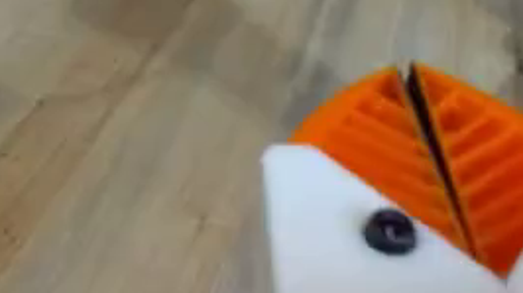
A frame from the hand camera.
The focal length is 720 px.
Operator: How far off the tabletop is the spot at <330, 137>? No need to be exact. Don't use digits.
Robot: twenty-one centimetres
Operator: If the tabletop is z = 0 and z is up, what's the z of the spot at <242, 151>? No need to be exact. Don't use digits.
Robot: zero centimetres
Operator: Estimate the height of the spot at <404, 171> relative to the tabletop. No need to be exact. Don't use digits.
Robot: twenty-one centimetres
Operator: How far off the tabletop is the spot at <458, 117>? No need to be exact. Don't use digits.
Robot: twenty-one centimetres
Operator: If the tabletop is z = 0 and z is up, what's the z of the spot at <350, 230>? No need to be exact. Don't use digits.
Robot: twenty-one centimetres
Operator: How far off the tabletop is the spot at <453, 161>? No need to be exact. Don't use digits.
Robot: twenty-one centimetres
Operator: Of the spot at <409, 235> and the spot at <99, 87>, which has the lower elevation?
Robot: the spot at <99, 87>
